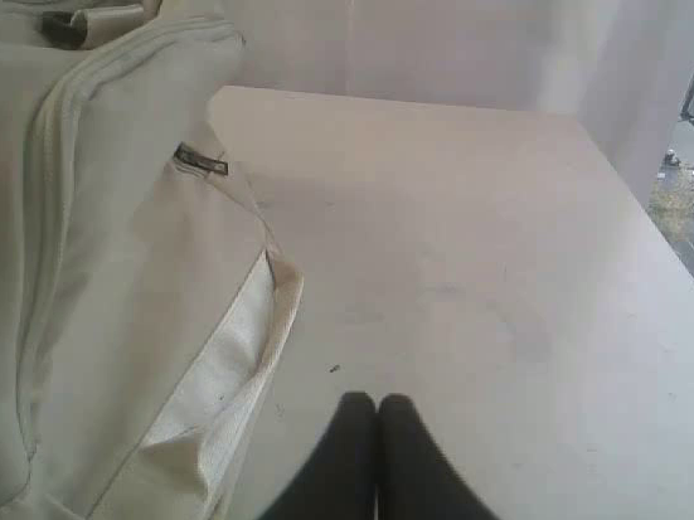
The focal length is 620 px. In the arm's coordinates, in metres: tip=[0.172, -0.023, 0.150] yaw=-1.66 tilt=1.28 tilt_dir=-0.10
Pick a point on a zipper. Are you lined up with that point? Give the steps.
Zipper: pixel (54, 125)
Where the gripper would land if lowered vertically: below the picture
Gap right in the picture ~ -0.088 m
Gap up in the picture ~ 0.086 m
Picture right, in the arm's axes = (cos(yaw), sin(yaw)) = (cos(-1.66), sin(-1.66)) = (-0.089, -0.996)
Picture up, in the arm's axes = (-sin(yaw), cos(yaw)) = (0.996, -0.089)
Move = gap right * picture right + gap up * picture up = -0.088 * (-0.089, -0.996) + 0.086 * (0.996, -0.089) = (0.093, 0.080) m
New position = tip + move = (0.172, -0.023) + (0.093, 0.080) = (0.265, 0.057) m
Length of the move = sqrt(0.093**2 + 0.080**2) = 0.123 m
Lined up (within 0.02 m)? 0.123 >= 0.02, so no
